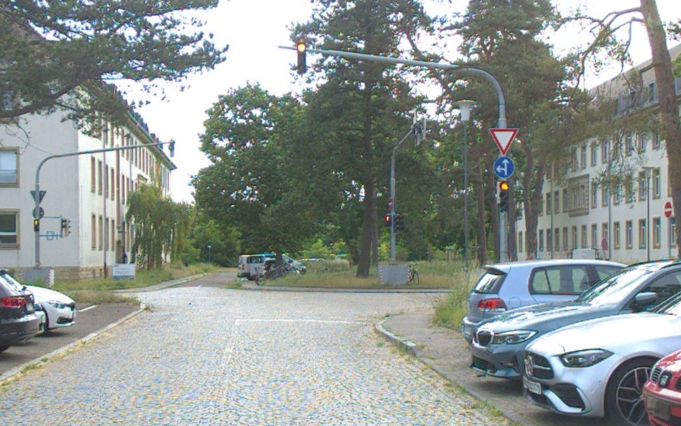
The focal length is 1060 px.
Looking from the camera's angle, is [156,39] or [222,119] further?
[222,119]

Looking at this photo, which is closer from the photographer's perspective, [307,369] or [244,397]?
[244,397]

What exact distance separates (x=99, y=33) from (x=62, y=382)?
74.1 feet

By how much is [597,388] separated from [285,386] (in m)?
4.40

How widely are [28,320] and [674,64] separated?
1236 inches

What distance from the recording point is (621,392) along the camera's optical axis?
9.46 m

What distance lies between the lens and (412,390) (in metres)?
12.9

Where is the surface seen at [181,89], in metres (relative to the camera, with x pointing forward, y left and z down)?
(34.13, 5.09, -3.79)

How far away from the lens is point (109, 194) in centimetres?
7487

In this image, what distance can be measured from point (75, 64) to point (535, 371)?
23.2 m

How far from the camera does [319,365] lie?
50.4 ft

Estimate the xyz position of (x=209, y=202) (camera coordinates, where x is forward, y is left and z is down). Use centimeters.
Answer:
(7177, 889, -67)

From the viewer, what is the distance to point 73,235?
2442 inches

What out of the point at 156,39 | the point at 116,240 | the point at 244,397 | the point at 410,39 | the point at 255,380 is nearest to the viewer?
the point at 244,397

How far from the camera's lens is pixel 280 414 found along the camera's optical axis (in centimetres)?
1028

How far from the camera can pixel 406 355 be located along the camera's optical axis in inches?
690

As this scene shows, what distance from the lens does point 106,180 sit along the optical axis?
242 feet

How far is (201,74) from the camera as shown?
38406 millimetres

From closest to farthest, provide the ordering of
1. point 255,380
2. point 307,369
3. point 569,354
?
point 569,354 < point 255,380 < point 307,369

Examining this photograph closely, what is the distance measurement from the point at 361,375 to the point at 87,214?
52.8 meters

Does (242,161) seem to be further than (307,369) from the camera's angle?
Yes

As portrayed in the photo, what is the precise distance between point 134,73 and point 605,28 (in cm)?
1511

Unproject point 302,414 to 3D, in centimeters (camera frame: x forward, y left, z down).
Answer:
(1040, 38, 189)
